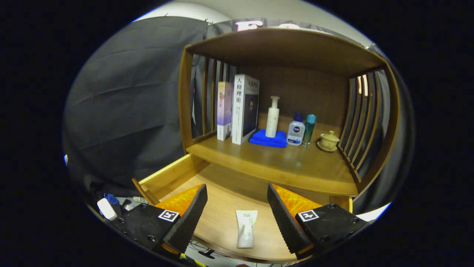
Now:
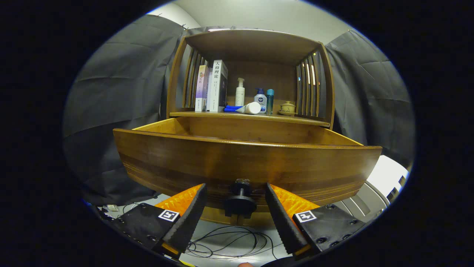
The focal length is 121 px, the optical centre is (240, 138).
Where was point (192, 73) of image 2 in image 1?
[211, 89]
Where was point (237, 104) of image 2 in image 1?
[267, 131]
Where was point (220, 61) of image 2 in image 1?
[242, 77]
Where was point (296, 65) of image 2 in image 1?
[350, 78]
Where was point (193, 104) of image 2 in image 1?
[215, 129]
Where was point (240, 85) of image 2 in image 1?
[274, 105]
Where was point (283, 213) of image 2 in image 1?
on the gripper
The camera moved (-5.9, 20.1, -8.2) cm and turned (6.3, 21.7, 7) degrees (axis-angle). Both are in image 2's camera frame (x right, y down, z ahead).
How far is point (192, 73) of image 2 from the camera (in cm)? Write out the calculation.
Match in image 1: (211, 89)
Lens distortion: too large to triangulate
Depth ≈ 44.1 cm
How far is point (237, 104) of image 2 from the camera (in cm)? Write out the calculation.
Match in image 1: (267, 131)
Lens distortion: too large to triangulate
Depth ≈ 55.5 cm
